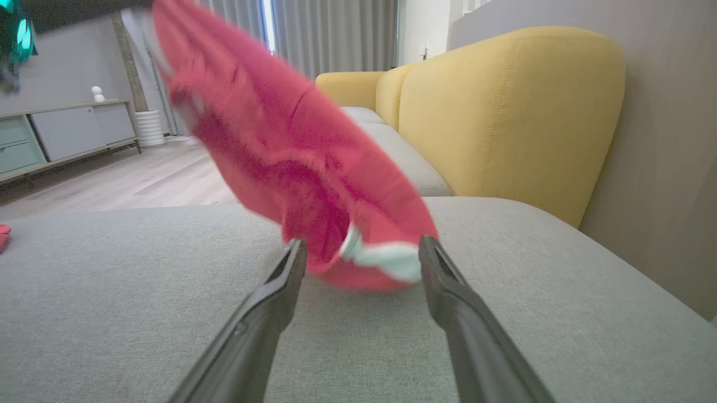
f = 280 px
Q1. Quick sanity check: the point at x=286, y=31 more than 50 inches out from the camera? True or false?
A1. True

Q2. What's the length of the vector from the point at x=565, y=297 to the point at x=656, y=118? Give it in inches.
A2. 21.4 inches

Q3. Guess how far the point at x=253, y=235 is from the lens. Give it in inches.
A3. 14.3 inches

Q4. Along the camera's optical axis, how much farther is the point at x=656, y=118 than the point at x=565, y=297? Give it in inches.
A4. 9.8 inches

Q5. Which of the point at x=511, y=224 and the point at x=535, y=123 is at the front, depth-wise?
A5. The point at x=511, y=224

